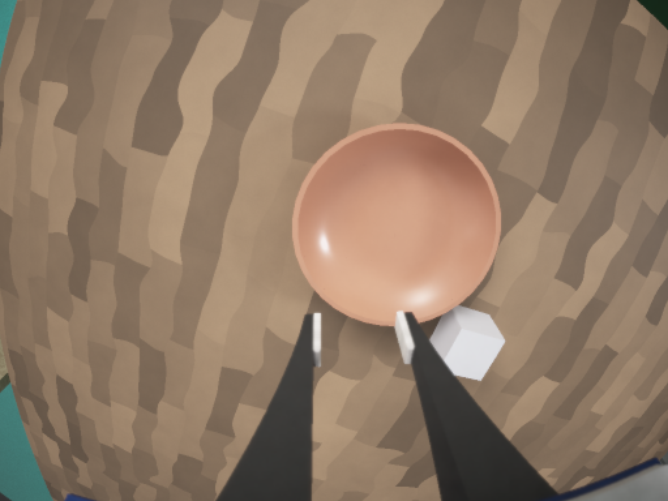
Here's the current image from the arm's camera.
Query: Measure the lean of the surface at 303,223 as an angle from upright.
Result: 39 deg
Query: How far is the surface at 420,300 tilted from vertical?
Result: 45 deg
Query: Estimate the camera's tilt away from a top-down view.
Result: 20 deg
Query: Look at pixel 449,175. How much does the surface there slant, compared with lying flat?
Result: 34 deg
